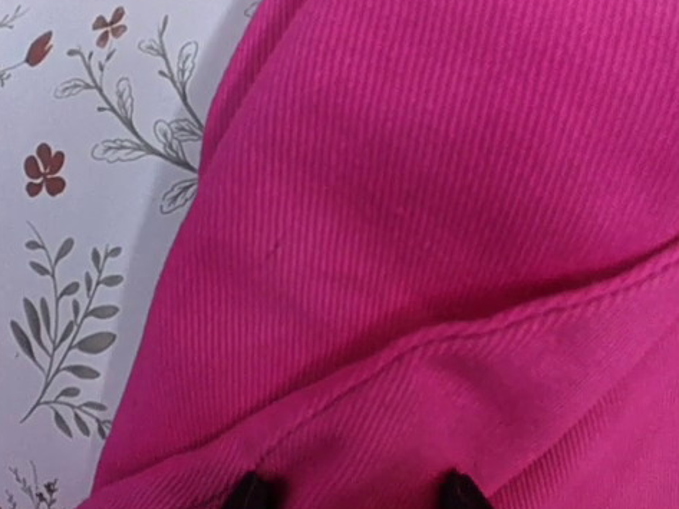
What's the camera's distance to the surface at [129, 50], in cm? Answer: 12 cm.
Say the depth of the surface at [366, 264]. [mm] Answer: 81 mm.
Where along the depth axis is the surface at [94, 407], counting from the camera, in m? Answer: 0.12 m.
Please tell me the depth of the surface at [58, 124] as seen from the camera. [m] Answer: 0.12 m.
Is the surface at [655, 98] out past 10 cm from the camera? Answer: No.
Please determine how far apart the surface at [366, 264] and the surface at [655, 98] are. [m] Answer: 0.05 m.
